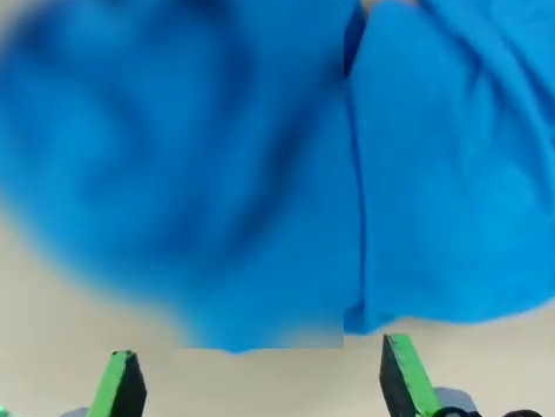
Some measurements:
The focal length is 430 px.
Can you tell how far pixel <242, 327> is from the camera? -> I'd say 20.6 centimetres.
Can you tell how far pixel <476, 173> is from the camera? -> I'd say 18.6 centimetres.
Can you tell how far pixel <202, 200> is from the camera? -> I'd say 17.6 centimetres.
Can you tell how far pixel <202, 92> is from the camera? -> I'd say 17.0 centimetres.
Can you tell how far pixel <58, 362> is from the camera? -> I'd say 27.4 centimetres.
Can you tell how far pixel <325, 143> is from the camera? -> I'd say 17.9 centimetres.
